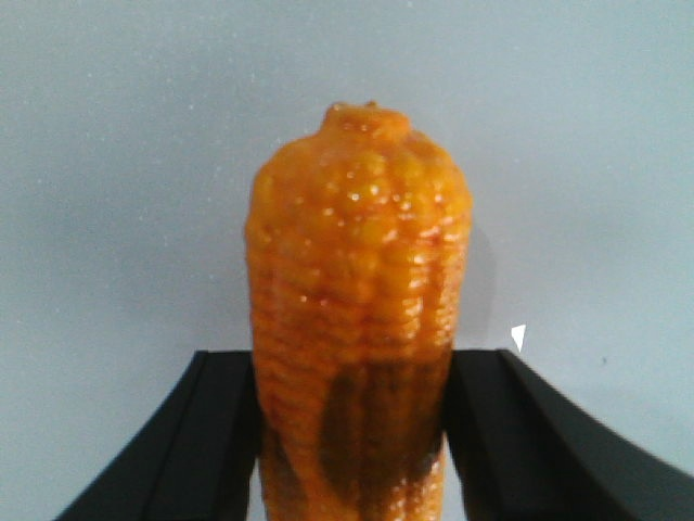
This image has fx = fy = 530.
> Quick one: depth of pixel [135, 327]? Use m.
approx. 0.145 meters
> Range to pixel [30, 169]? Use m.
approx. 0.138 meters
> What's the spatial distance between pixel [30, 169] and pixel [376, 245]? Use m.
approx. 0.101 meters
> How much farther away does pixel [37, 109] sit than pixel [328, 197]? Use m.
approx. 0.048 meters
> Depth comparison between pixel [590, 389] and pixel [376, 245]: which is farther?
pixel [590, 389]
